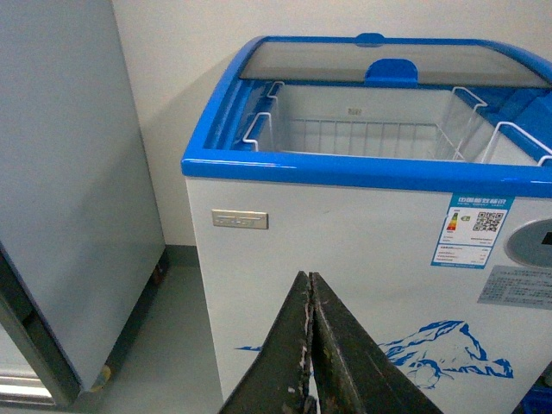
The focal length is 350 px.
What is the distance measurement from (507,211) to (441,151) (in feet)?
1.53

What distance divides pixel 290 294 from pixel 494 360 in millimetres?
574

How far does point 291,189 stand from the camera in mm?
396

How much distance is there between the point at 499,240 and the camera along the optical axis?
0.40 m

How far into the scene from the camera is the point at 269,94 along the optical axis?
704mm

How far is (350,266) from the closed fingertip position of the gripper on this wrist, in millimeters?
358

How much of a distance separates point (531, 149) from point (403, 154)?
419mm

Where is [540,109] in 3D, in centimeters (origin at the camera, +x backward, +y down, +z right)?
(-51.8, -15.5, 40.2)

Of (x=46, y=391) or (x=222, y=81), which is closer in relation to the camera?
(x=222, y=81)

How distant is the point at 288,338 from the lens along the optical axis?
71mm

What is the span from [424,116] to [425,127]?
2.9 centimetres

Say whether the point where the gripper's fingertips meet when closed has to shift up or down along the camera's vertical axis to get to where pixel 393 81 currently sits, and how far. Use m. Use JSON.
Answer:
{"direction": "up", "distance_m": 0.228}

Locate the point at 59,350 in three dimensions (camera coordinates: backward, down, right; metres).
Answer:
(-0.719, 0.293, -0.455)

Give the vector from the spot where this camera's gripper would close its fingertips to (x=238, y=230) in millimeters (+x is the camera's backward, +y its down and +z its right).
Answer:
(-338, 3, -56)

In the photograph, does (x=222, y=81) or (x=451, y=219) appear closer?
(x=451, y=219)

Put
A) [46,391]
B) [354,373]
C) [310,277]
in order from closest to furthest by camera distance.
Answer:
[354,373] < [310,277] < [46,391]

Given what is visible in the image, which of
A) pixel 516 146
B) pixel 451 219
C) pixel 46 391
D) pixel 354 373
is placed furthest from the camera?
pixel 46 391

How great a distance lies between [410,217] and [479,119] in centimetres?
39.6

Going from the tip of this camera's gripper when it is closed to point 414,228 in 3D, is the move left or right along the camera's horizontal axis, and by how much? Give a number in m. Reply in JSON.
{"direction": "right", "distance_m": 0.153}

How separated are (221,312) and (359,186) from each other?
0.30 m

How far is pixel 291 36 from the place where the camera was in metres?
0.81

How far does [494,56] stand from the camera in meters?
0.64

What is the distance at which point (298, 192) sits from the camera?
396 mm

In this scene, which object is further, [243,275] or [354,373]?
[243,275]

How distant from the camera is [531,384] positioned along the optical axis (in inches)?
21.21

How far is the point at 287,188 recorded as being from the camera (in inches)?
15.58

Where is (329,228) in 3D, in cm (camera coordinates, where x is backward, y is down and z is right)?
(-41.7, 2.0, 6.5)
